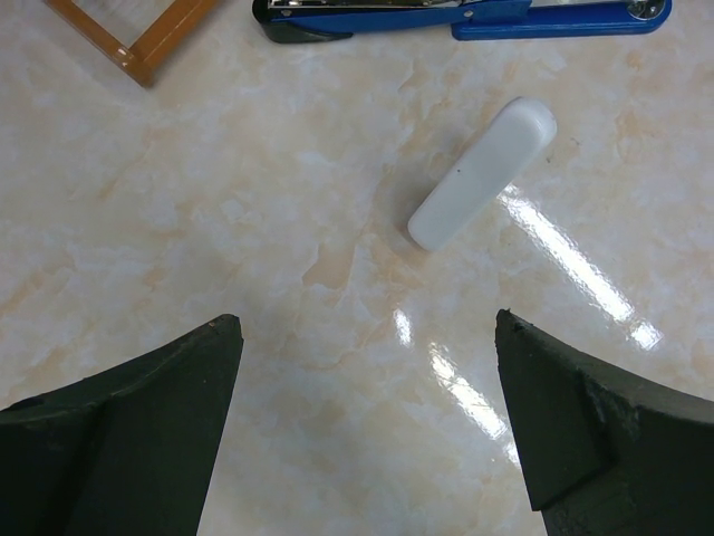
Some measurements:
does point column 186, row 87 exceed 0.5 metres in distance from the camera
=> No
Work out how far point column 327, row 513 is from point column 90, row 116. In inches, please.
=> 12.8 inches
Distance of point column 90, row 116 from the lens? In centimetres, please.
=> 31.3 centimetres
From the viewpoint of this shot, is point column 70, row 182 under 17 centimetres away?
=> No
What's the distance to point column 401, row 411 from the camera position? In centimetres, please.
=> 29.0 centimetres
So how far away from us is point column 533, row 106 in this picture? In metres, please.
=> 0.202 metres
